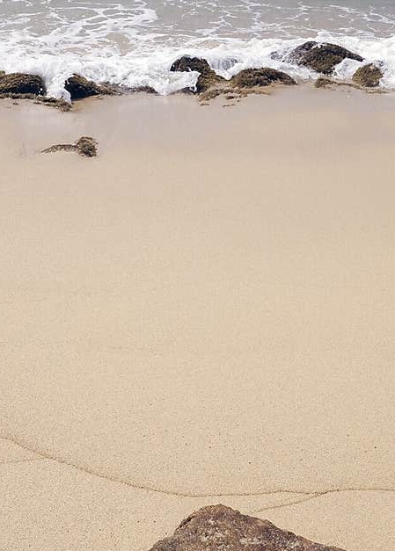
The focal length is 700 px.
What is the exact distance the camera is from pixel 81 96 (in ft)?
29.3

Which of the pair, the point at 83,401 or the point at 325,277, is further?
the point at 325,277

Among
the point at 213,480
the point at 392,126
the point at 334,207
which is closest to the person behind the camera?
the point at 213,480

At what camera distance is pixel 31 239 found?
573 centimetres

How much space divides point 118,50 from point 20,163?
406cm

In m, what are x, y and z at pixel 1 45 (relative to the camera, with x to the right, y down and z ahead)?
(-2.86, -3.32, 10.53)

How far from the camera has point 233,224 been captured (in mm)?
6089

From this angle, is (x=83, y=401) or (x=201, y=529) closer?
(x=201, y=529)

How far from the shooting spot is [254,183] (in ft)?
22.4

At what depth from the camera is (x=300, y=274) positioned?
540cm

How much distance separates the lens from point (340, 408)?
13.4 feet

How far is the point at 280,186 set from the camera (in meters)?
6.77

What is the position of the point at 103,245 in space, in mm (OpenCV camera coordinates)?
(-758, -234, 5670)

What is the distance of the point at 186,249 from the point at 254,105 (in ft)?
11.9

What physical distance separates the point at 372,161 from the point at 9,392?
4.74 metres

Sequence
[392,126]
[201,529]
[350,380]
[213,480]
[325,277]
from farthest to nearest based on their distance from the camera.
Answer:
1. [392,126]
2. [325,277]
3. [350,380]
4. [213,480]
5. [201,529]

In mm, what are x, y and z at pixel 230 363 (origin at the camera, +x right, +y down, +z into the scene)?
(204, 556, 4410)

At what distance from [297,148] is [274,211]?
1.51 m

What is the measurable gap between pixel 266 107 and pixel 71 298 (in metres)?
4.56

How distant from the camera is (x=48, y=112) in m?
8.45

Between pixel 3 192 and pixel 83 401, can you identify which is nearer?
pixel 83 401

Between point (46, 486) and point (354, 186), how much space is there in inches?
176

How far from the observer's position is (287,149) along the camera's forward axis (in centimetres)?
758
